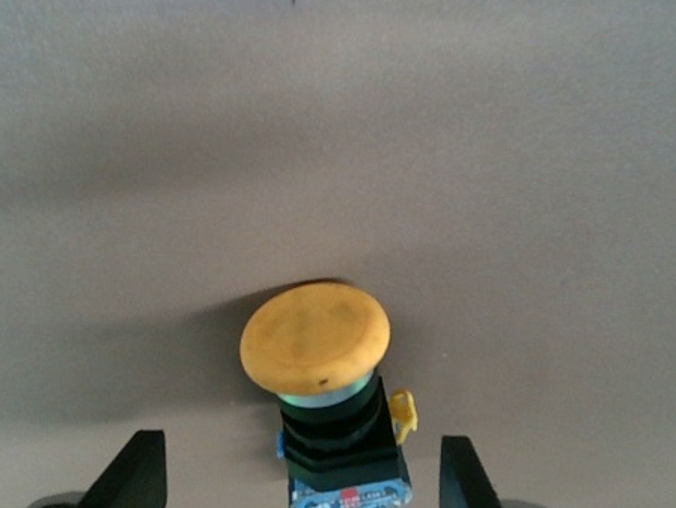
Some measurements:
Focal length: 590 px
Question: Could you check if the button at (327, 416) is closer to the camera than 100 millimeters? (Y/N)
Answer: N

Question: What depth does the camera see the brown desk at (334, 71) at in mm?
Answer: 133 millimeters

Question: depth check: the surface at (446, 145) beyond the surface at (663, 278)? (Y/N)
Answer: N

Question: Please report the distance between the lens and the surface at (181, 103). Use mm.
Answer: 134 millimeters

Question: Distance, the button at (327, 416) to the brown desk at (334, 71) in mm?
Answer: 84 millimeters

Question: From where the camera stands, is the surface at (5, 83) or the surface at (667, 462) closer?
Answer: The surface at (5, 83)

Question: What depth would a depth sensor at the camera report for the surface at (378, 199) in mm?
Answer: 151 millimeters

